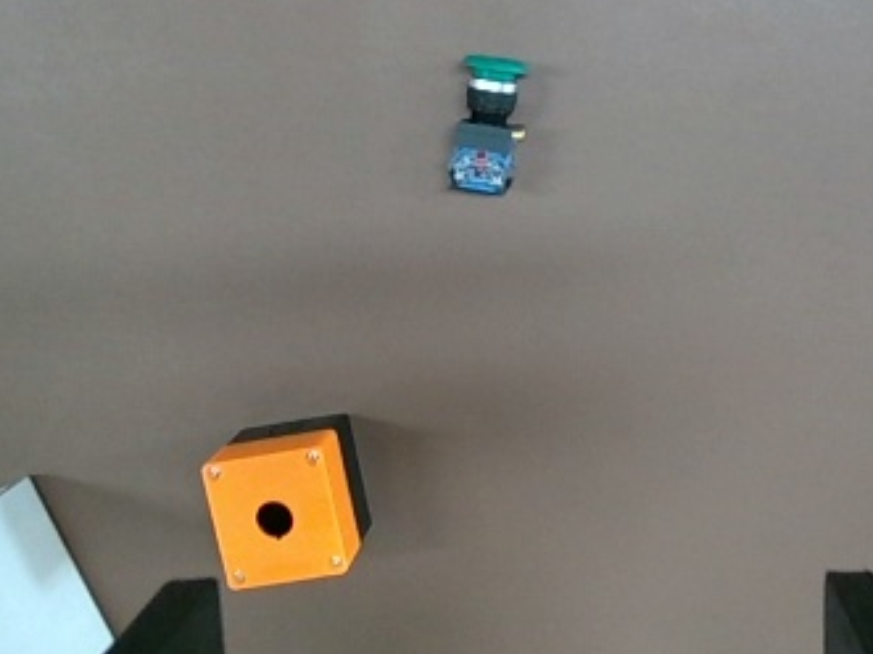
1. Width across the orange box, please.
about 3.4 in
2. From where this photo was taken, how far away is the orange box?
about 23.0 in
